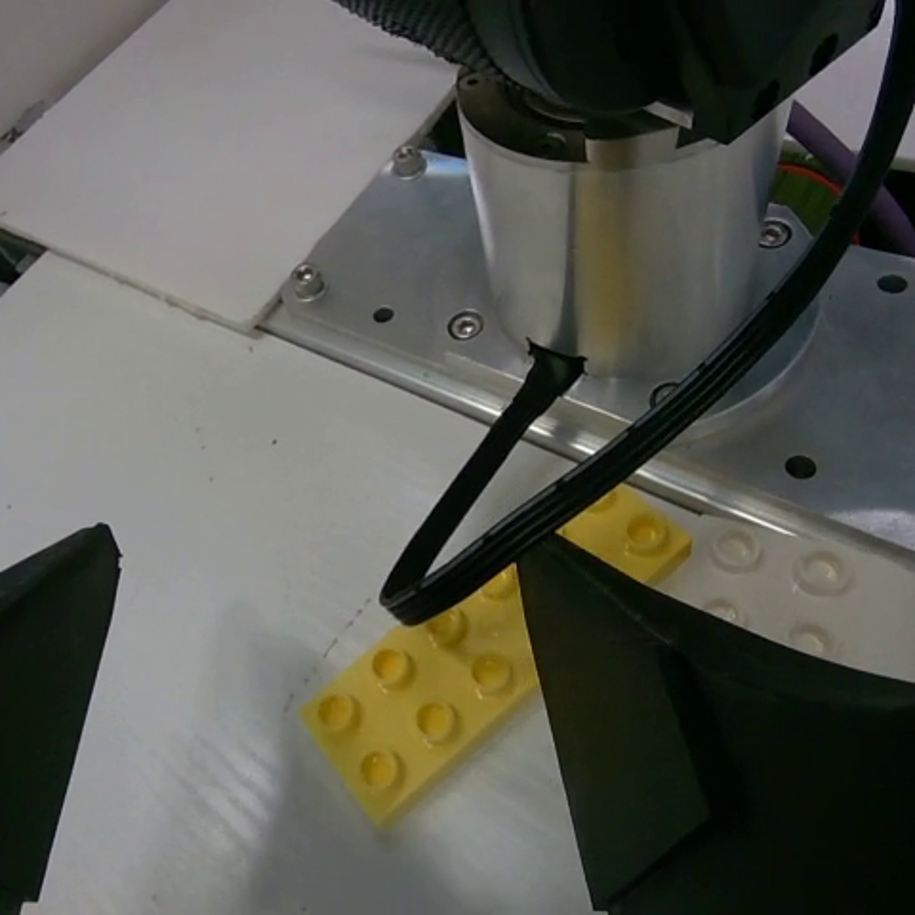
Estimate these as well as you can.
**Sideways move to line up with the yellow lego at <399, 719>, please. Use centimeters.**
Right by 1.8 cm.

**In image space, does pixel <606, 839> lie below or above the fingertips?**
Below.

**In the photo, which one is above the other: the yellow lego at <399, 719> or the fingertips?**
The fingertips.

